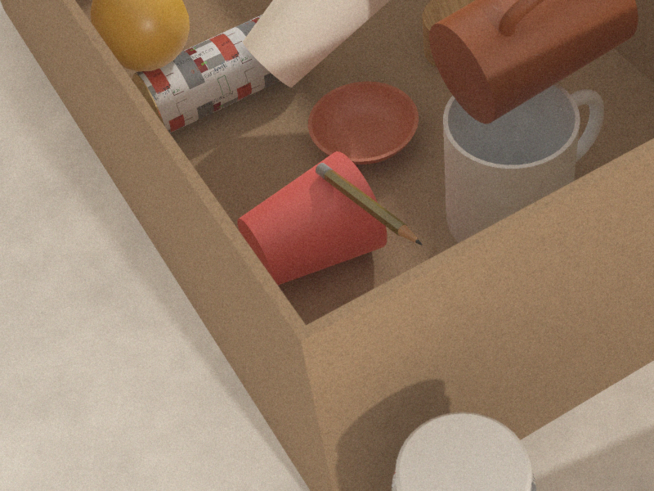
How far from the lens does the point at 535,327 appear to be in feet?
2.051

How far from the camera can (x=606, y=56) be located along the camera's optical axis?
0.914 metres

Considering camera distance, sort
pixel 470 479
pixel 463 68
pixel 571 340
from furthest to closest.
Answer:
pixel 463 68, pixel 571 340, pixel 470 479

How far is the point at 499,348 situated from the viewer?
61.9 cm

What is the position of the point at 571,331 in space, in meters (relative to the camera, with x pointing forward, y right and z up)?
(0.651, 0.138, -0.048)

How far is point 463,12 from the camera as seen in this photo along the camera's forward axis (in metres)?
0.718

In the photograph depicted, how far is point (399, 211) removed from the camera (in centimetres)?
83.8

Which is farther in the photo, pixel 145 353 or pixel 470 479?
pixel 145 353

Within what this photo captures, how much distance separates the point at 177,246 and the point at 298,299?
0.348 ft

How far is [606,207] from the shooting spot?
57.7 cm

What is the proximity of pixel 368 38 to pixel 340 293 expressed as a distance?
259 millimetres

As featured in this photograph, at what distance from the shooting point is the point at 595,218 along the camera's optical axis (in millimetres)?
579

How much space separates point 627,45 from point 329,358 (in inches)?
18.83

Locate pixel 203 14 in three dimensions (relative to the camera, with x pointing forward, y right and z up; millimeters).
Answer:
(996, -106, 200)

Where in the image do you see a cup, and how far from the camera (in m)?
(312, 224), 0.759 m

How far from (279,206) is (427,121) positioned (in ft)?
0.591

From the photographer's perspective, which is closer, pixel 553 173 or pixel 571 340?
pixel 571 340

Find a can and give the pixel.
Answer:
(204, 78)

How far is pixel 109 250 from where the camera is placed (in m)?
0.847
